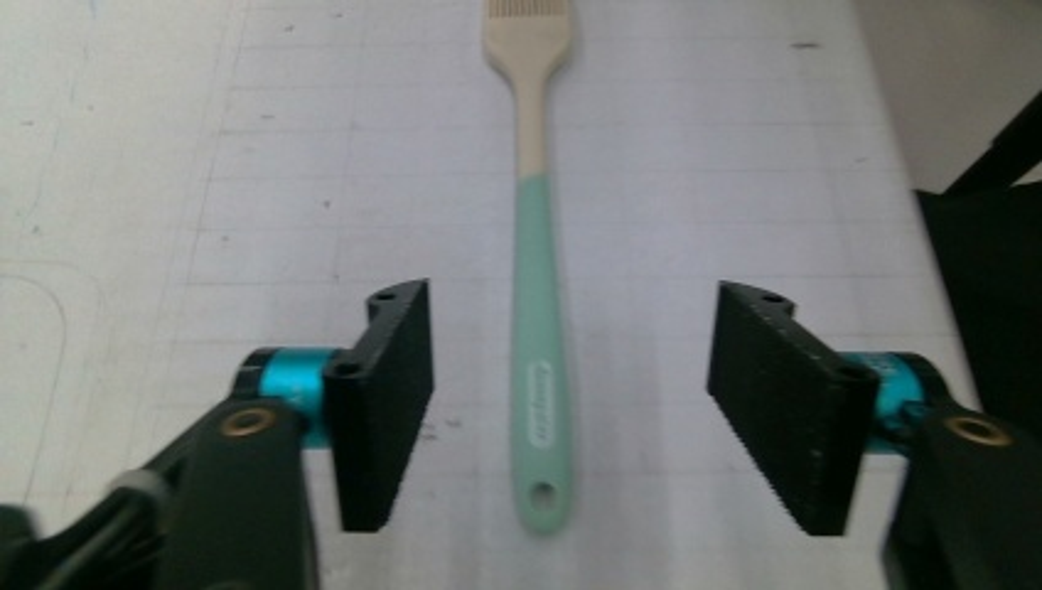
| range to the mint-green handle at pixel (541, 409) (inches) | 6.1 |
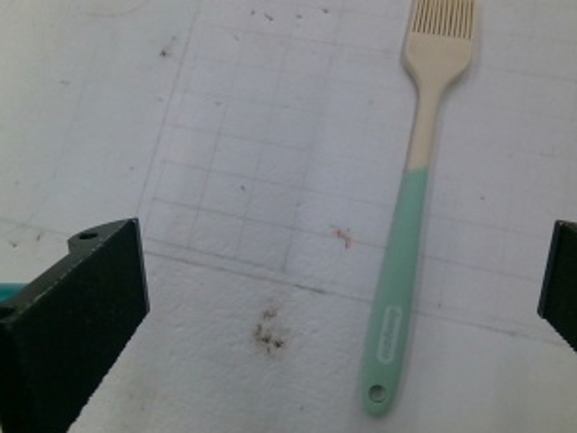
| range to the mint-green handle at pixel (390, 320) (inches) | 7.1 |
